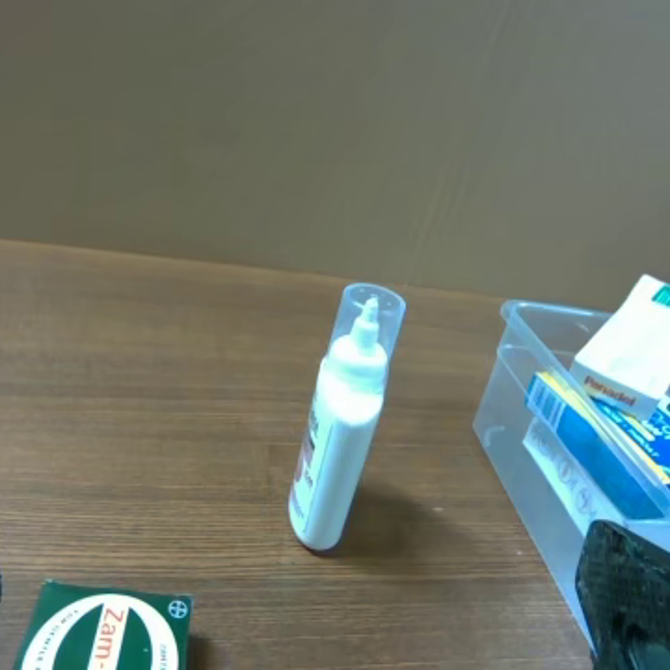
1. From this photo, how wide is the white bottle? (Unit: mm)
roughly 30 mm
2. Let me know the length of the white bottle. (Unit: mm)
roughly 140 mm
3. Estimate the camera's range to the white bottle. (Unit: mm)
roughly 275 mm
4. Judging from the image, how far is the green pack at (101, 629) from the white bottle at (354, 369)? (Unit: mm)
roughly 147 mm
